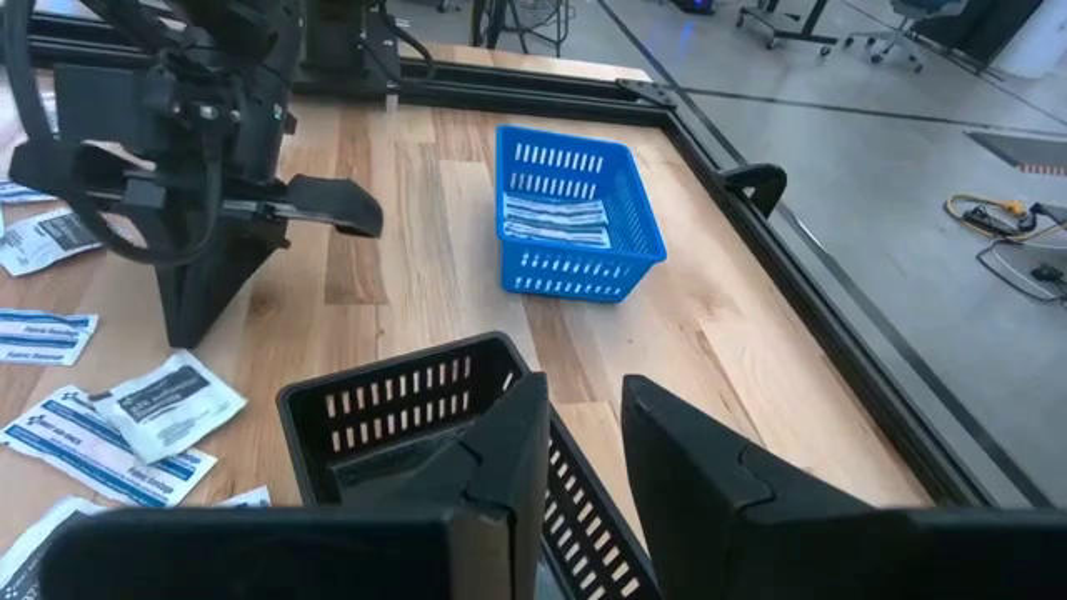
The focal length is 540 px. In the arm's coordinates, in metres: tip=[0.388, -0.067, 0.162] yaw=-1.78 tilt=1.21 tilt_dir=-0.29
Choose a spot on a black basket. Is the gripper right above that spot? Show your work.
Black basket: at (400, 415)
Going straight down, the gripper lands: below the image
Error right in the image ≈ -0.048 m
Error up in the image ≈ 0.096 m
Image right, in the arm's axes = (cos(yaw), sin(yaw)) = (cos(-1.78), sin(-1.78)) = (-0.208, -0.978)
Image up, in the arm's axes = (-sin(yaw), cos(yaw)) = (0.978, -0.208)
Move = error right × image right + error up × image up = -0.048 × (-0.208, -0.978) + 0.096 × (0.978, -0.208) = (0.104, 0.027) m
Target = tip + move = (0.388, -0.067) + (0.104, 0.027) = (0.492, -0.040) m
Length of the move = √(0.104² + 0.027²) = 0.107 m
Lined up (within 0.02 m)? 0.107 ≥ 0.02, so no
